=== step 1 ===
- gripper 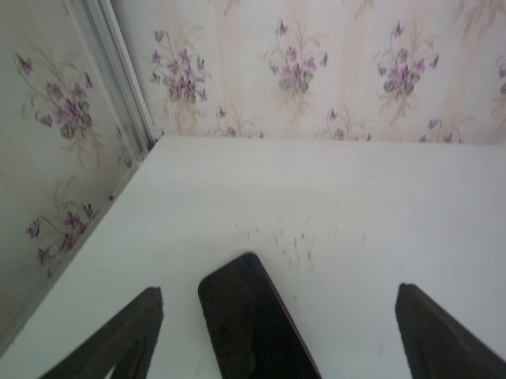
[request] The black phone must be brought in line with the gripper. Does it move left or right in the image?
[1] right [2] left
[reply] 1
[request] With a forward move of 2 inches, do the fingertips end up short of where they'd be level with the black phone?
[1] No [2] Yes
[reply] 2
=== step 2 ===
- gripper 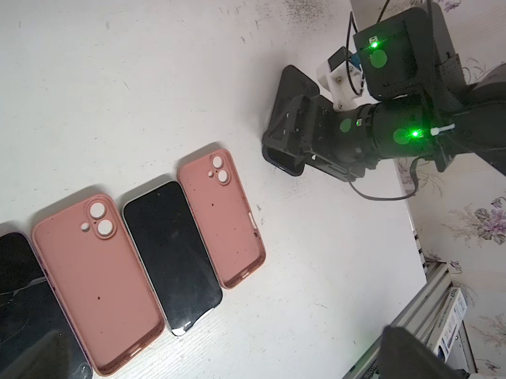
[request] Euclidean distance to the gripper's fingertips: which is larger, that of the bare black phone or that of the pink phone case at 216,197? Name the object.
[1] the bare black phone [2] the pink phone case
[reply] 2
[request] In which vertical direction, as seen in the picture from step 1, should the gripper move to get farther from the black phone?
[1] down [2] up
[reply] 2
